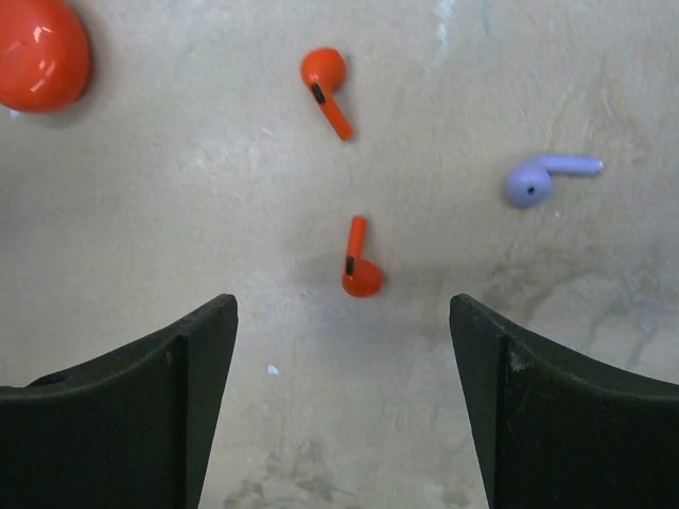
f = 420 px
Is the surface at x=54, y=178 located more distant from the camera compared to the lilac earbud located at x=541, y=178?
Yep
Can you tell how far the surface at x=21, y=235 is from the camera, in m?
0.201
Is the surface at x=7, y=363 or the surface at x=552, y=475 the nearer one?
surface at x=552, y=475
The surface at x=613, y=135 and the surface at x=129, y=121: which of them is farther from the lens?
surface at x=129, y=121
